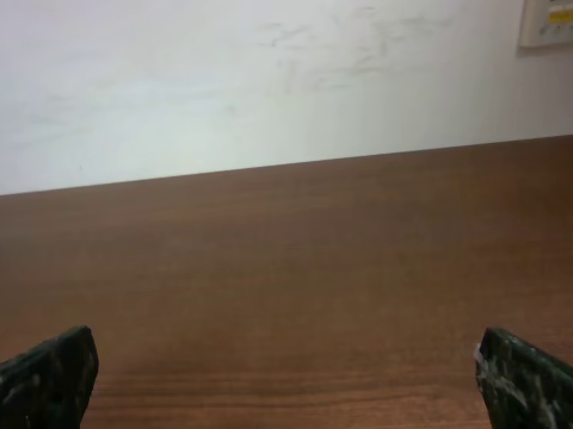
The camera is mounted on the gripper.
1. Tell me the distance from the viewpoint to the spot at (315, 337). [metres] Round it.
About 0.32 m.
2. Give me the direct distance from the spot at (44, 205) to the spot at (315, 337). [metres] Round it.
About 0.51 m.
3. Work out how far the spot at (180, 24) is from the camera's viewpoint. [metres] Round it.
About 0.53 m.
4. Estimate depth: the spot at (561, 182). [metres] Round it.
About 0.48 m.
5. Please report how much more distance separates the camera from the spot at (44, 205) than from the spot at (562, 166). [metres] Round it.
About 0.09 m.
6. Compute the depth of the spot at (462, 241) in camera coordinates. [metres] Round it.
About 0.40 m.
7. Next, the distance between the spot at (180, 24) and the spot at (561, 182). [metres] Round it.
About 0.54 m.
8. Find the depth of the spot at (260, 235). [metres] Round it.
About 0.46 m.
